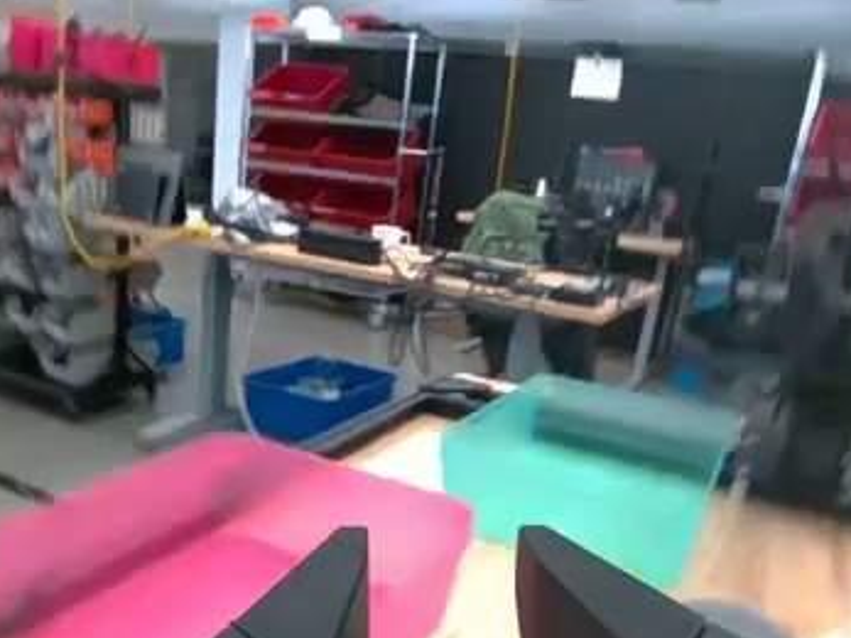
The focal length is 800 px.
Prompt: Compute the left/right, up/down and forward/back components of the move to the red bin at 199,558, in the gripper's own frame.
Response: left: 12.3cm, down: 19.4cm, forward: 35.0cm

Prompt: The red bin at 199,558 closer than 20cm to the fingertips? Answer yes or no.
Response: no

